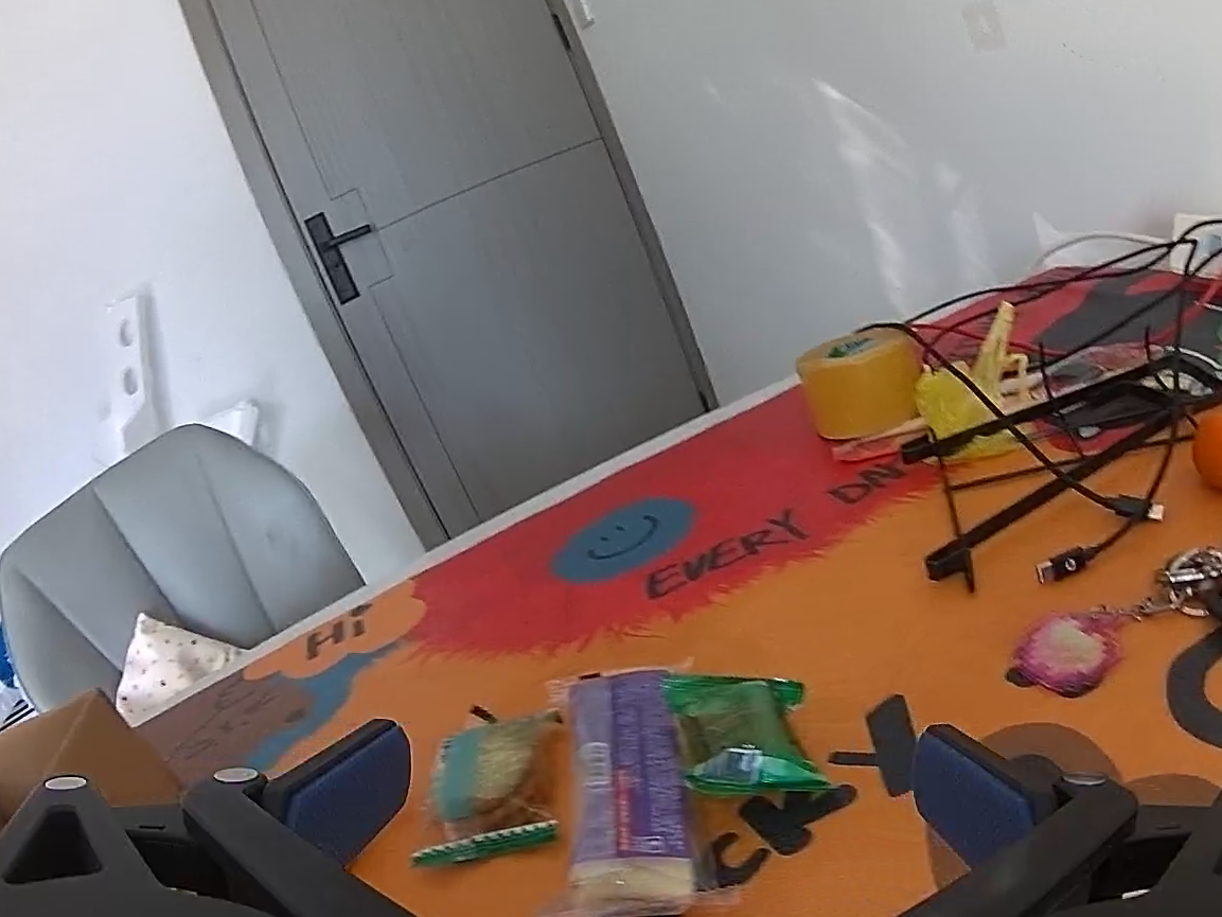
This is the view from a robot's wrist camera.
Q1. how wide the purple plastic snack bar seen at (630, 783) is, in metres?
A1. 0.040 m.

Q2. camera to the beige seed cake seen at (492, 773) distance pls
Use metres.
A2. 0.314 m.

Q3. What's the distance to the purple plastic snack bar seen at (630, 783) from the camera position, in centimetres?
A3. 26.7 cm.

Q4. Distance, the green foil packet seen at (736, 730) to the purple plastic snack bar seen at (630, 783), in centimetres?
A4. 4.1 cm.

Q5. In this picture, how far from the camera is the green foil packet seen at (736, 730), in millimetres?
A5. 270 mm.

